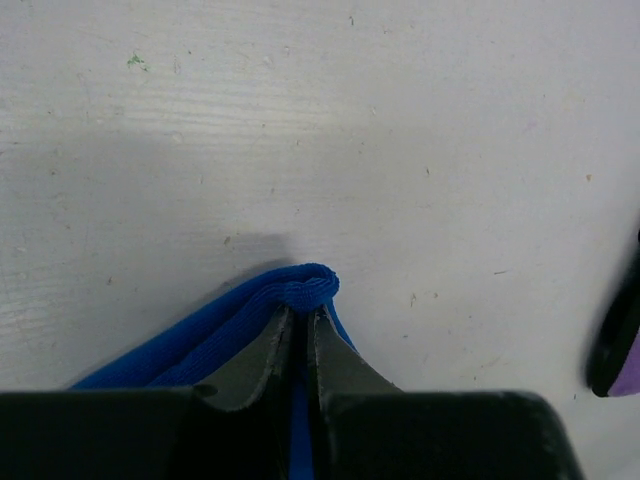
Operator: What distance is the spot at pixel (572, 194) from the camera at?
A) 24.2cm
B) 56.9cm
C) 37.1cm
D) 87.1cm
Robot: A
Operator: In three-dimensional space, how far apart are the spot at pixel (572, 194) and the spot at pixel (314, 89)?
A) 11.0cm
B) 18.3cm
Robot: B
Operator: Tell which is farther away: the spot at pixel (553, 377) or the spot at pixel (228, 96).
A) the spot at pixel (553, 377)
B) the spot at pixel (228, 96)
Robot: A
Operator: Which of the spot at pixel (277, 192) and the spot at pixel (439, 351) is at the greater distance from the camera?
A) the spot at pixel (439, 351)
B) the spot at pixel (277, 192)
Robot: A
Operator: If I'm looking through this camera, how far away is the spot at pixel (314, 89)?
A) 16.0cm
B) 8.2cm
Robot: A
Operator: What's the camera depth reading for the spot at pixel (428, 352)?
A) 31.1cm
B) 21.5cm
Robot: B
